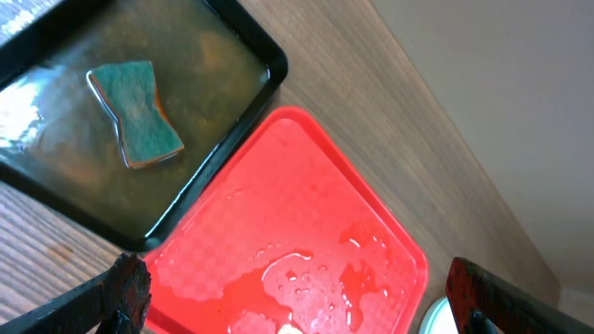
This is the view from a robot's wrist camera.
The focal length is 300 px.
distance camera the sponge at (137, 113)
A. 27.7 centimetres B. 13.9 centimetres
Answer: A
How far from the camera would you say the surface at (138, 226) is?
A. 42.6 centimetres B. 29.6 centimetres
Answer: B
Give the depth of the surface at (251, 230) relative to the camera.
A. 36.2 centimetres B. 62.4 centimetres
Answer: A
